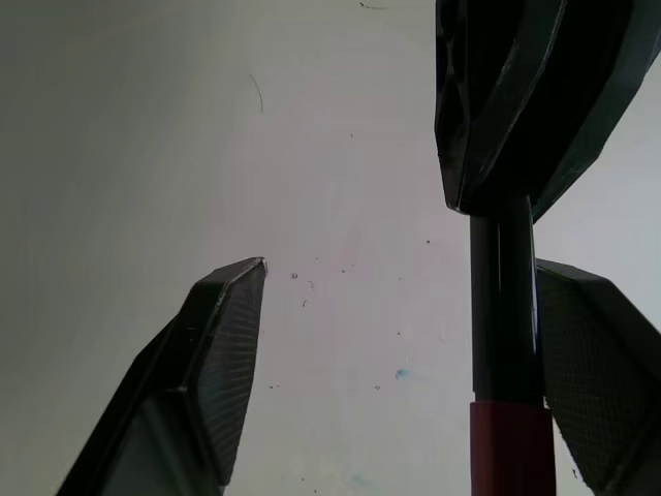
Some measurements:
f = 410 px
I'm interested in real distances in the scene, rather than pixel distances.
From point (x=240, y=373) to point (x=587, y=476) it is three inches.
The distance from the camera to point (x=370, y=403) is six inches.
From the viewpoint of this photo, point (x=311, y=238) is six inches away.
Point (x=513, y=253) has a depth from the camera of three inches.
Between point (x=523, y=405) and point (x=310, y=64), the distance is six inches.
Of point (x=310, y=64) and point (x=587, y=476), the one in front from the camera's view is point (x=587, y=476).
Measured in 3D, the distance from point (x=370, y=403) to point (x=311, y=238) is three inches.
